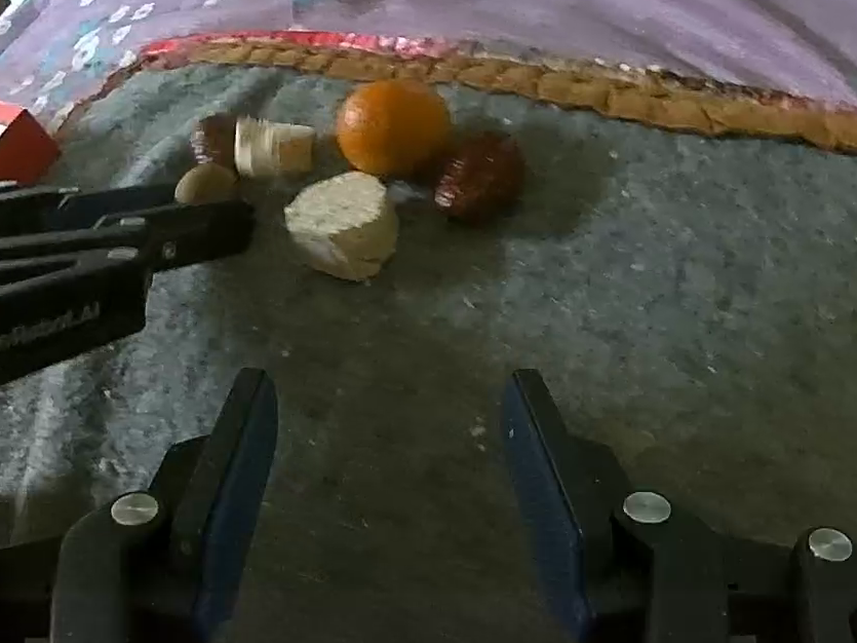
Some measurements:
Please check if the orange at x=392, y=125's width goes beyond 3 in. Write 1 for yes and 0 for no.
0

Teleop here, how wide is the beige chunk at x=341, y=223 so I can set the jaws (inches)? Round it.
~1 in

What's the z-distance of the beige chunk at x=341, y=223 from the camera (inches)? Round it.
~7 in

